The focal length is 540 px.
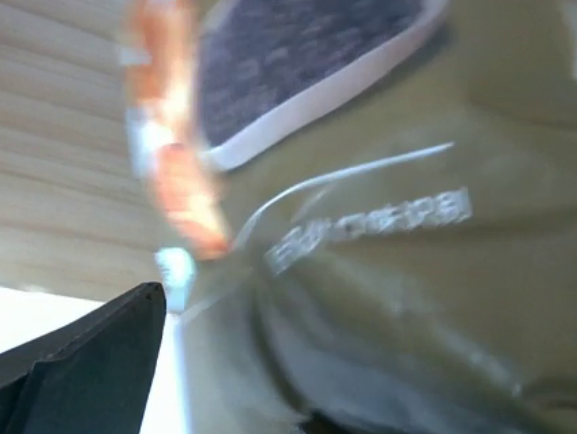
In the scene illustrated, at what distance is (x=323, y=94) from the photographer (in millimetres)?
93

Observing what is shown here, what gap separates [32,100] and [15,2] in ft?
0.164

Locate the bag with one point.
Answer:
(424,209)

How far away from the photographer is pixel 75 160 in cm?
22.1

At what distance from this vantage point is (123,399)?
0.121 meters

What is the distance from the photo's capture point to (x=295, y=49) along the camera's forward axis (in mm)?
98

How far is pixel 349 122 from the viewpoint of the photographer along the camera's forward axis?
3.56 inches

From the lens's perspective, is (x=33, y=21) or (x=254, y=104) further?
(x=33, y=21)

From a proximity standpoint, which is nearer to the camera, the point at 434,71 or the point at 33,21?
the point at 434,71

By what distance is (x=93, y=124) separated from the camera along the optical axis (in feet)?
0.753

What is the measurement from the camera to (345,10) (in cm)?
9.4

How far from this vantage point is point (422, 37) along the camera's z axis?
88mm

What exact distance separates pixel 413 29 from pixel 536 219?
38 mm

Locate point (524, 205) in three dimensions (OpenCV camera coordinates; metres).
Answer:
(0.035, -0.002, 0.077)

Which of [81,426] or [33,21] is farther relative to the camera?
[33,21]

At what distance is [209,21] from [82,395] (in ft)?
0.250

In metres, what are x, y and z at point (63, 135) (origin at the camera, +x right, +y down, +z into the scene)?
(-0.091, -0.033, 0.223)

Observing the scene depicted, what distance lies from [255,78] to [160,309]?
77mm
